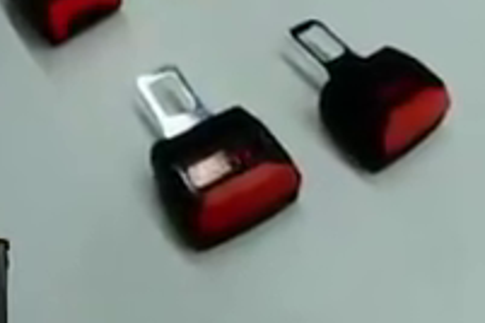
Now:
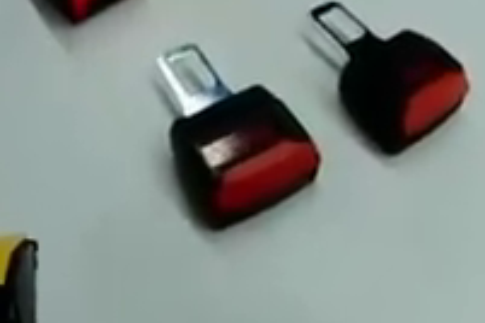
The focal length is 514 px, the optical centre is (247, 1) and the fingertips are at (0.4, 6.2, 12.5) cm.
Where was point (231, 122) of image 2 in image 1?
[213, 142]
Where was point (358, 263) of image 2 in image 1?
[343, 280]
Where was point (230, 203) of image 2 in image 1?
[212, 225]
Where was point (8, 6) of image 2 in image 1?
out of view
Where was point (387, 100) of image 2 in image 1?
[368, 118]
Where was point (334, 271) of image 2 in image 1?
[319, 288]
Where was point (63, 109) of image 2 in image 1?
[45, 131]
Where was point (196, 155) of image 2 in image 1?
[178, 178]
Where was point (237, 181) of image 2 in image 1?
[219, 203]
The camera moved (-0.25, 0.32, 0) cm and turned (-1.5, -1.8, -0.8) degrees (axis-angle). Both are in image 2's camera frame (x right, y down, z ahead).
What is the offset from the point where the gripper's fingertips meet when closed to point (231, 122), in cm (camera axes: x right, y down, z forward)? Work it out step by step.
Match in image 1: (213, 142)
Lens distortion: small
Without the rotation = (213, 142) rotated by (1.5, 1.8, 0.8) degrees = (228, 127)
Disparity in y = 127 - 122 = 5 px, too small to triangulate
Depth by eye ~ 20.5 cm
Right of the camera = (x - centre x) * depth / focal length = (231 - 247) * 20.5 / 514 = -0.6 cm
Down from the camera = (y - centre y) * depth / focal length = (122 - 1) * 20.5 / 514 = 4.8 cm
Offset = (right, down, depth) - fingertips = (-0.6, 4.8, 20.5) - (0.4, 6.2, 12.5) = (-1.0, -1.4, 8.0) cm
If I closed now, would that point be between the fingertips? no
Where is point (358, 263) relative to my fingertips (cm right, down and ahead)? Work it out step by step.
Match in image 1: (343, 280)
Lens distortion: too large to triangulate
Depth by eye ~ 18.9 cm
Right of the camera ~ 4.6 cm
Down from the camera ~ 10.9 cm
Offset = (right, down, depth) - fingertips = (4.6, 10.9, 18.9) - (0.4, 6.2, 12.5) = (4.2, 4.7, 6.4) cm
If I closed now, would that point be between the fingertips? no
